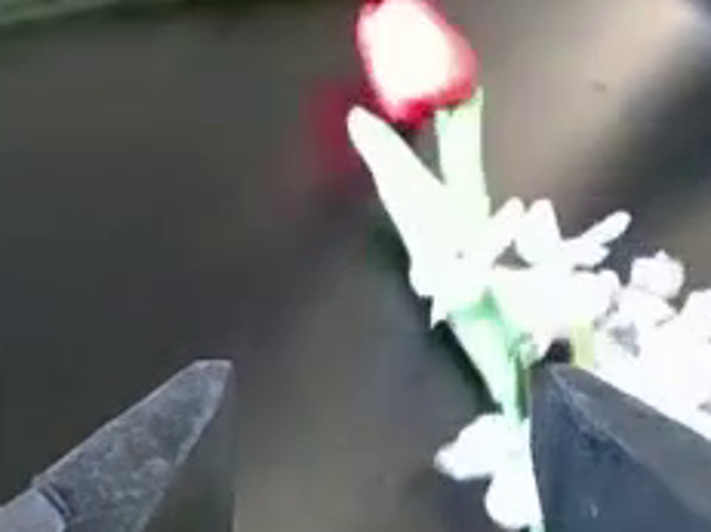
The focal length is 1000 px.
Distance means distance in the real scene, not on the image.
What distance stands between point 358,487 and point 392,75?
0.491 ft

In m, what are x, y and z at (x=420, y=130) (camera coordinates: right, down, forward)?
(0.022, -0.048, 0.350)

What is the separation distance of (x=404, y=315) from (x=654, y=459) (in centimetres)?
21.3

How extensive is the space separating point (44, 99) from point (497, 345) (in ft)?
0.478

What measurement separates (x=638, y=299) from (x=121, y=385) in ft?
0.535

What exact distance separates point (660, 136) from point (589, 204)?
0.287 feet

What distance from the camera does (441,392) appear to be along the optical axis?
28.5 cm

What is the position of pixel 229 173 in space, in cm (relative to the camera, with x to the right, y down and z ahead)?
(-3.8, -2.7, 29.2)

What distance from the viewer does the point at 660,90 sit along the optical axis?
1.581 ft

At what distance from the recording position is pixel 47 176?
257 mm

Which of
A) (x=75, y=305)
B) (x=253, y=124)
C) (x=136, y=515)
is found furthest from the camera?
(x=253, y=124)

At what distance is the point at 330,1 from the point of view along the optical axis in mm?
376

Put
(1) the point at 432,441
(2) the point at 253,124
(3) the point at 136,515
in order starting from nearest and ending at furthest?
(3) the point at 136,515, (1) the point at 432,441, (2) the point at 253,124

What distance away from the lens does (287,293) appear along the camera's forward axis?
27.6 cm

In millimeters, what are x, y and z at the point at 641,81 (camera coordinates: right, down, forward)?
(135, -88, 479)

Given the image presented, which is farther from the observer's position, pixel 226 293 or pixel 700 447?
pixel 226 293

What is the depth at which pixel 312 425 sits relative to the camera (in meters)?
0.253

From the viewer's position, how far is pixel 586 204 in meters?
0.385

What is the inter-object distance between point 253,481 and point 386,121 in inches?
6.12

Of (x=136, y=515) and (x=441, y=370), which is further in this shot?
(x=441, y=370)

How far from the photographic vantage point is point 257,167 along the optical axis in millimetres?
300

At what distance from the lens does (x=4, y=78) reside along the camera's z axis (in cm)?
26.8

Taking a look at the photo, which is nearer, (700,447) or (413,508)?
(700,447)
